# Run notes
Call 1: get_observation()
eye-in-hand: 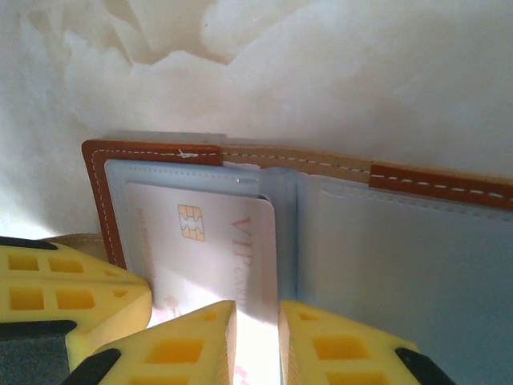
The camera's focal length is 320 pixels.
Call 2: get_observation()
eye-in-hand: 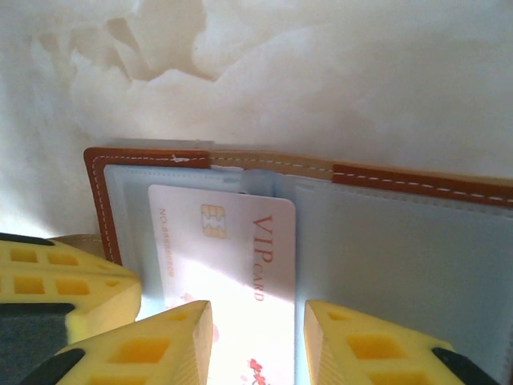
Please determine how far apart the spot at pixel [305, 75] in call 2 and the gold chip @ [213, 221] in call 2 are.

53 mm.

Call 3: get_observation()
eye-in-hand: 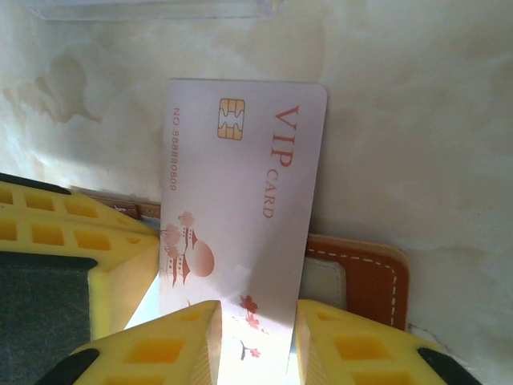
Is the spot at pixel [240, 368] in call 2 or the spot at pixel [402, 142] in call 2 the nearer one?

The spot at pixel [402, 142] in call 2.

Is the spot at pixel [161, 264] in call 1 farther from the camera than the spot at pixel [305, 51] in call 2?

Yes.

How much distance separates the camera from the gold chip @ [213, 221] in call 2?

104 mm.

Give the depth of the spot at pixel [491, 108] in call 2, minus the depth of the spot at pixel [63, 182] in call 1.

-59 mm.

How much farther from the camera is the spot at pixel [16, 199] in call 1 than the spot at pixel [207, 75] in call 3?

62 mm.

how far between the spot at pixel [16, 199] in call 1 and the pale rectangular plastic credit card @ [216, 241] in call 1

125 mm.

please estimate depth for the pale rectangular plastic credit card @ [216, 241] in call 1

91 mm.

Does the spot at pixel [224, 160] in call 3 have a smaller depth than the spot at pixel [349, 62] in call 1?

No.

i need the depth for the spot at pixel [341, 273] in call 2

96 mm.

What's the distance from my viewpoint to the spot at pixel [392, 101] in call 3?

70 mm.

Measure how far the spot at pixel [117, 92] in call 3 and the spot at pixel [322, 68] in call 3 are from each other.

79 mm.

